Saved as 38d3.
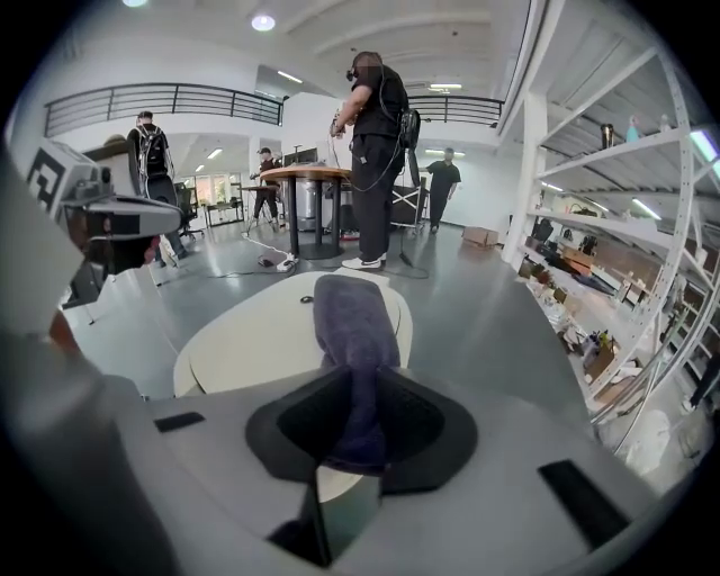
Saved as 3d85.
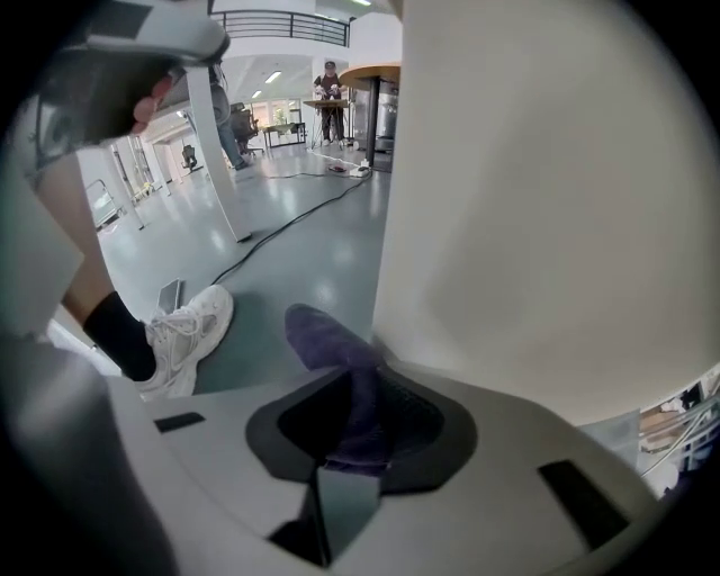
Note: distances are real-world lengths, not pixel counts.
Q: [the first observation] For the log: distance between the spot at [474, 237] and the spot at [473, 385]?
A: 2.54 m
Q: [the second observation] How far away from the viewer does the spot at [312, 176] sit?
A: 1.06 m
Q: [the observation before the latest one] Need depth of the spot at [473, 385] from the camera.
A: 0.50 m
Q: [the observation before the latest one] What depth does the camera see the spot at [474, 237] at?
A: 2.34 m
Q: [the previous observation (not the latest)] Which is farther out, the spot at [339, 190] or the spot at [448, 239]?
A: the spot at [448, 239]
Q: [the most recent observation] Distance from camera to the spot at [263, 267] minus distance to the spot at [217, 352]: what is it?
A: 0.16 m
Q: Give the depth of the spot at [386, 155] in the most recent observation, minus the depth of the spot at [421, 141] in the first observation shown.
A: -1.76 m
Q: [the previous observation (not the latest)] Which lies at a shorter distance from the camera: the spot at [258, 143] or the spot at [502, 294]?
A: the spot at [502, 294]
